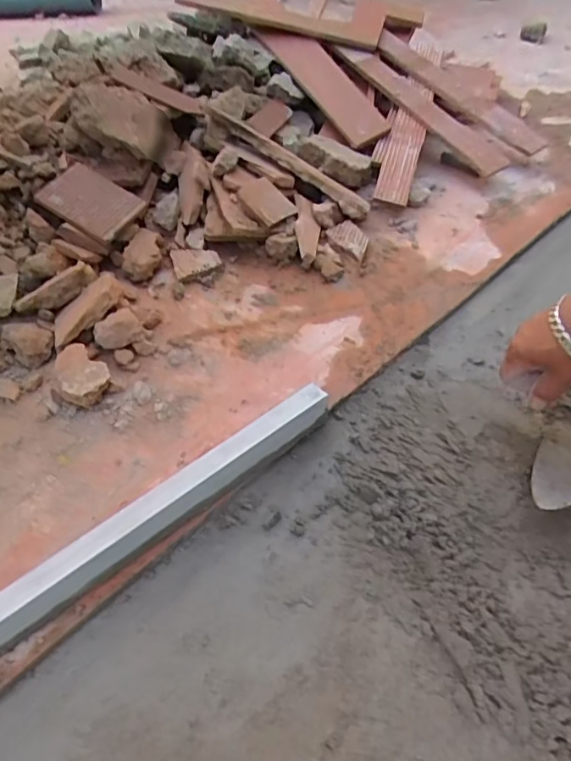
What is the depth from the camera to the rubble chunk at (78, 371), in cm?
64.9
